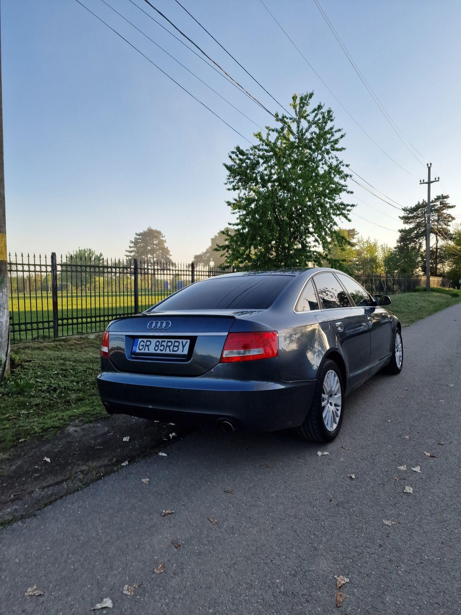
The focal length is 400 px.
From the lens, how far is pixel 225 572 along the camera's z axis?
6.63 feet

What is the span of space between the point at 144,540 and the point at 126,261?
9.46 meters

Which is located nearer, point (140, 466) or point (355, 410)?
point (140, 466)

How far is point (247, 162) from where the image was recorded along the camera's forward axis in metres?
12.7

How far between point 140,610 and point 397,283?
40877 millimetres

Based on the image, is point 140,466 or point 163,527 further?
point 140,466

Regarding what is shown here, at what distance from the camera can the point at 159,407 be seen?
3.08 m

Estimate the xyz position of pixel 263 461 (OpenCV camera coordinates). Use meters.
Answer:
(0.27, 1.26, 3.29)

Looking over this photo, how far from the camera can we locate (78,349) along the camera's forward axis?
26.8ft

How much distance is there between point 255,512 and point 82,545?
103 centimetres

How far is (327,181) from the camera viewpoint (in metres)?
12.3

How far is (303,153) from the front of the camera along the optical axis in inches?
494

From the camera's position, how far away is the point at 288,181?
1210 cm

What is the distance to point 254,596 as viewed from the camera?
187 centimetres

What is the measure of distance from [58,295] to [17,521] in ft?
25.2

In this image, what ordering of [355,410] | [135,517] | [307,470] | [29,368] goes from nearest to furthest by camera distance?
1. [135,517]
2. [307,470]
3. [355,410]
4. [29,368]

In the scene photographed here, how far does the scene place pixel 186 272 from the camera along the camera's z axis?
41.3 feet

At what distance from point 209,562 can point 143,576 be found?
0.34 meters

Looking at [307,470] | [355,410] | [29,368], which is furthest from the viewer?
[29,368]

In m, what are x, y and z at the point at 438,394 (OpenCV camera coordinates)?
(2.68, 1.13, 5.18)

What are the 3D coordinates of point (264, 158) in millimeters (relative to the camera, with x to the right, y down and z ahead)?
(1058, -4631, 12500)

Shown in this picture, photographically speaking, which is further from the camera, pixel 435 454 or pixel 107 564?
pixel 435 454

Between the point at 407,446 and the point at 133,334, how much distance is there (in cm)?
259
